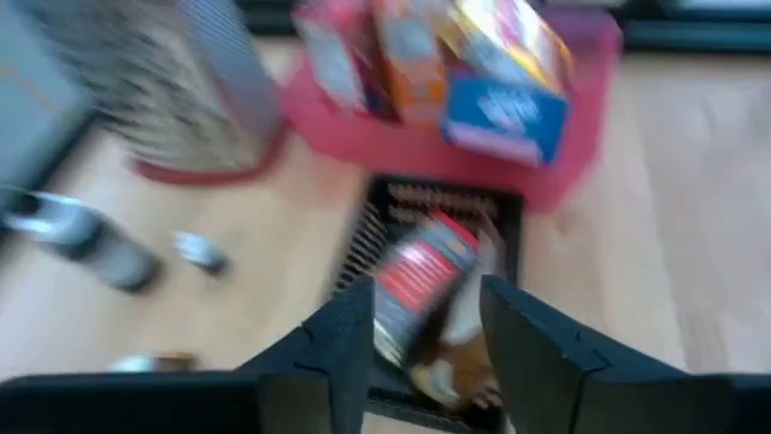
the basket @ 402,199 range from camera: 291 millimetres.
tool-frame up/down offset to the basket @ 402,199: 29 millimetres down.
